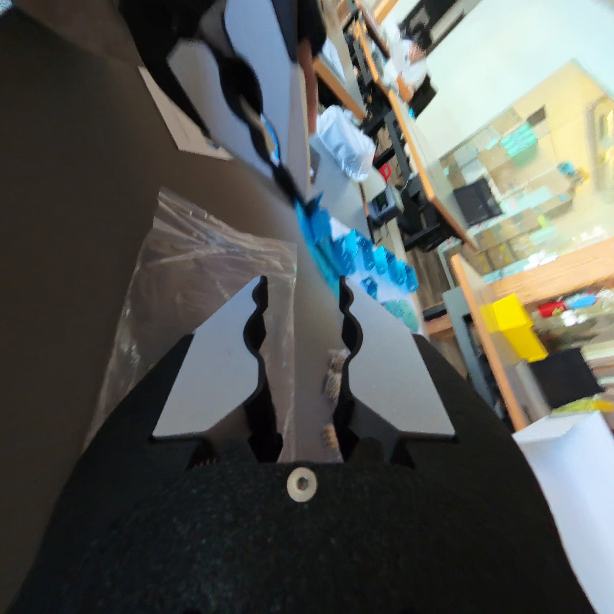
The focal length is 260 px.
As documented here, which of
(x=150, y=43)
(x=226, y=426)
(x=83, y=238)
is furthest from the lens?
(x=83, y=238)

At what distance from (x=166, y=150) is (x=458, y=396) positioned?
371 millimetres

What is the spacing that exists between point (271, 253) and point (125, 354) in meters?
0.21

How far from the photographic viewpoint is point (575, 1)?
12.470ft

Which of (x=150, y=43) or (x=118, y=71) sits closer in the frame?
(x=150, y=43)

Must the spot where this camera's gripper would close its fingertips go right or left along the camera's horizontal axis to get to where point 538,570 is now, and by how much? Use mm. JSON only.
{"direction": "right", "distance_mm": 39}

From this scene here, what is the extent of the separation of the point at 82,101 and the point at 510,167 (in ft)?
17.77

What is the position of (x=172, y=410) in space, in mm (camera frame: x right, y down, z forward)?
(-35, 27, 68)

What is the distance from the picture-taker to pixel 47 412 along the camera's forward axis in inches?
6.35

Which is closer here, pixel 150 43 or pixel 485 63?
pixel 150 43

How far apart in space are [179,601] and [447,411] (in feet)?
0.21

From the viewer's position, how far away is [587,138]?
11.143 ft

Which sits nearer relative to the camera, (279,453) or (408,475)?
(408,475)

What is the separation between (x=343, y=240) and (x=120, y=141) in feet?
1.18

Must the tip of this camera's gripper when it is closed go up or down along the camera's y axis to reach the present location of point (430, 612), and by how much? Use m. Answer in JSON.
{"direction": "down", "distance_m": 0.058}

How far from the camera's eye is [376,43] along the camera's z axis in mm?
3145

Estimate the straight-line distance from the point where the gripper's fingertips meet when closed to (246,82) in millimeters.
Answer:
127

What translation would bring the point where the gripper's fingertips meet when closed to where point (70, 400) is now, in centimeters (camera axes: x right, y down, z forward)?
(-15.5, 7.7, 1.8)

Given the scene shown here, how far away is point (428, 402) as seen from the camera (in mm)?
69

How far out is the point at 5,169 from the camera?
192 millimetres

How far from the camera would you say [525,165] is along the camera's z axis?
12.627 feet

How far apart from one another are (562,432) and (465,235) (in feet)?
5.37

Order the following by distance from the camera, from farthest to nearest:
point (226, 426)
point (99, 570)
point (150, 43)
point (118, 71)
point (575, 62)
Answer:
point (575, 62) > point (118, 71) > point (150, 43) > point (226, 426) > point (99, 570)

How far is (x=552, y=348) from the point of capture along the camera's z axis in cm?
397.8

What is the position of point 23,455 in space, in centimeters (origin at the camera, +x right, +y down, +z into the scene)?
(-16.3, 8.6, 14.8)

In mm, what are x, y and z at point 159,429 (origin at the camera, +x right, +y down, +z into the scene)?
(-36, 30, 63)

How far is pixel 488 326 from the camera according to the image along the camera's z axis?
3.676 ft
